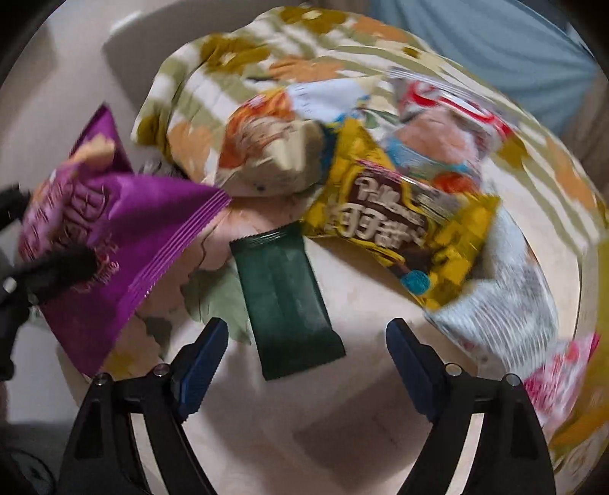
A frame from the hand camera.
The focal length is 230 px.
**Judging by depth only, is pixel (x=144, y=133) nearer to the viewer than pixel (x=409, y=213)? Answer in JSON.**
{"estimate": false}

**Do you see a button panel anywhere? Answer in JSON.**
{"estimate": false}

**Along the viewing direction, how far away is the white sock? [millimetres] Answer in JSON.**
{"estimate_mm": null}

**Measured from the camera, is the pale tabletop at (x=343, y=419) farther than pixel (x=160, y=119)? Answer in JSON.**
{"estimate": false}

